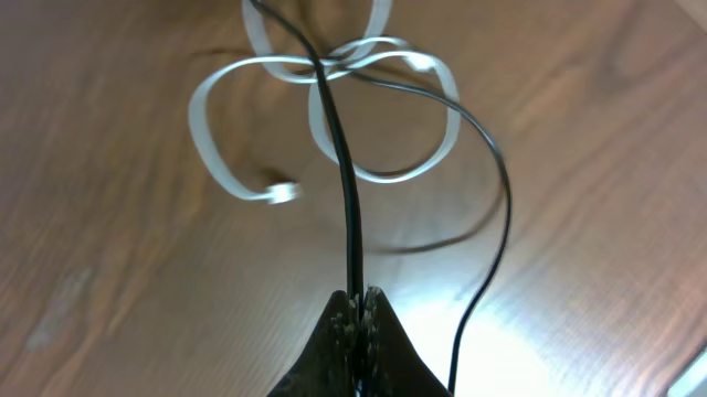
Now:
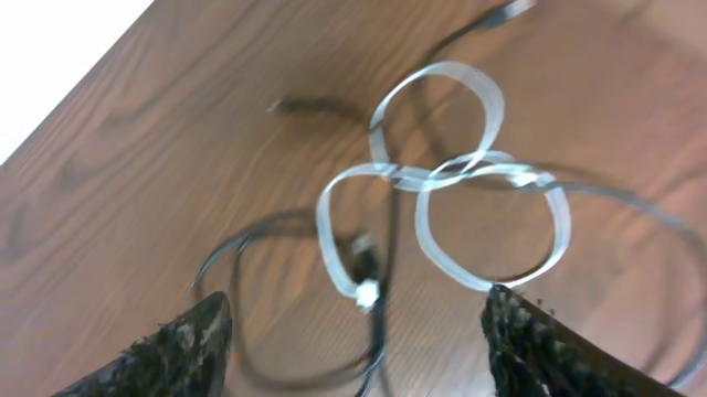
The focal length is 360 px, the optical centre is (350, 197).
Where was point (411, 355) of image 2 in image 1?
[320, 256]
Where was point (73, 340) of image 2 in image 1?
out of view
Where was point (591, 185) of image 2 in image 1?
[487, 75]
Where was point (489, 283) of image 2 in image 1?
[392, 180]
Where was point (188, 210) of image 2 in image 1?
[29, 127]
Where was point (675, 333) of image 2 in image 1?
[540, 206]
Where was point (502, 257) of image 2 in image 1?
[403, 153]
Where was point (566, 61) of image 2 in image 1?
out of view
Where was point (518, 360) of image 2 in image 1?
on the gripper
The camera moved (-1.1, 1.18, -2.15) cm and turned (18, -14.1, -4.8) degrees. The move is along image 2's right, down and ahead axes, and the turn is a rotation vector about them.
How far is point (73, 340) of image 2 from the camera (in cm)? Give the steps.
In image 1: out of view, so can't triangulate
Depth by eye ≈ 34.3 cm
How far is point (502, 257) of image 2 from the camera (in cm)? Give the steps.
In image 1: (403, 153)
Lens distortion: small
Corrected for the turn = (403, 153) rotated by (-18, 14.1, 4.8) degrees = (500, 278)
Disparity in y = 278 − 257 = 21 px
Pixels from centre = 278 − 197 = 81 px
Depth = (focal length × move down − pixels from centre × move ahead) / disparity = (360 × 1.18 − 81 × (-2.15)) / 21 = (424.8 − (-174.15)) / 21 = 598.95 / 21 = 28.5 cm
